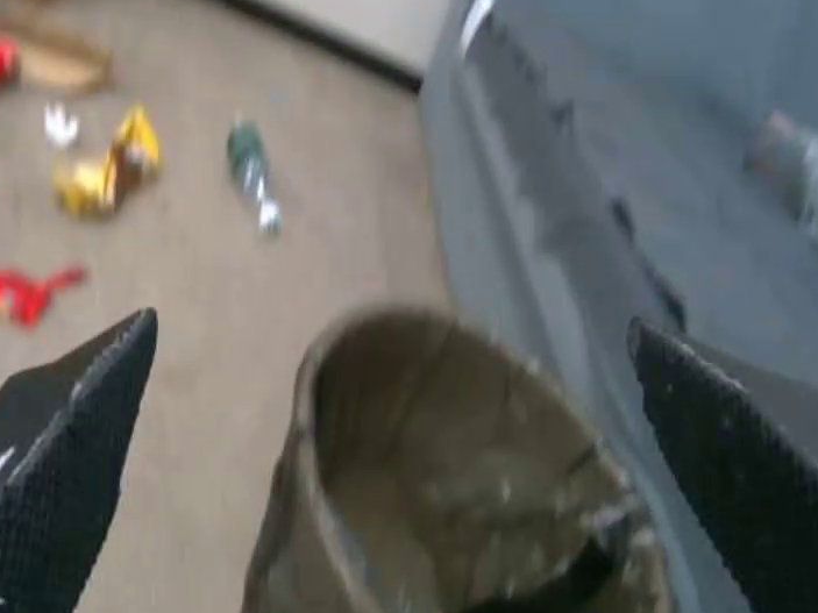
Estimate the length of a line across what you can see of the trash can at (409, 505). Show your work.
Real span ≈ 25.6 cm
Edges: (267, 507), (643, 503)
Apparent span = √((643 − 267)² + (507 − 503)²) = 376 px
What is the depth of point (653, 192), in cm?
66.9
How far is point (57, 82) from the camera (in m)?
0.882
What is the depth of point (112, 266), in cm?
71.1
